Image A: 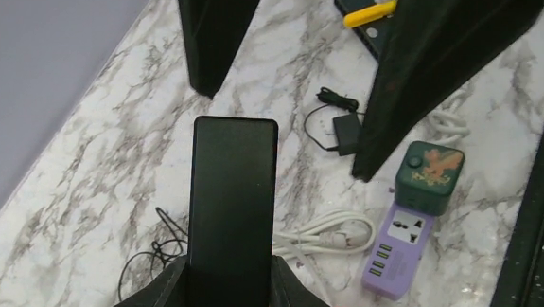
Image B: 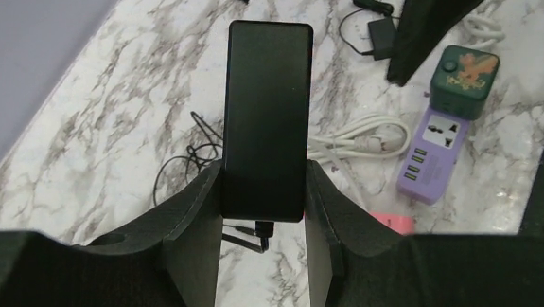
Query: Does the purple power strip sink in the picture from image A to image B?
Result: no
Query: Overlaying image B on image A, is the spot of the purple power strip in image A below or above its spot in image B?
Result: below
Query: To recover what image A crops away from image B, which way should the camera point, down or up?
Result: down
